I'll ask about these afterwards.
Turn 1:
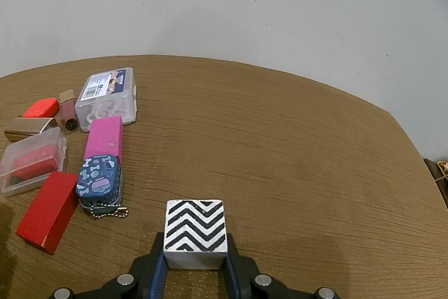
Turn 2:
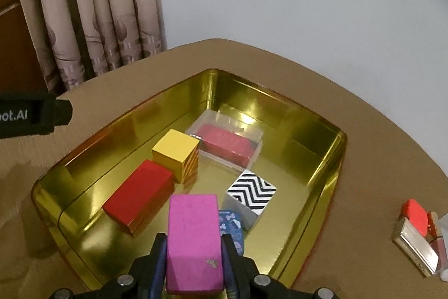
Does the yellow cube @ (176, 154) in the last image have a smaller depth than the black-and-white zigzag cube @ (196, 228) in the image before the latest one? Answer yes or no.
No.

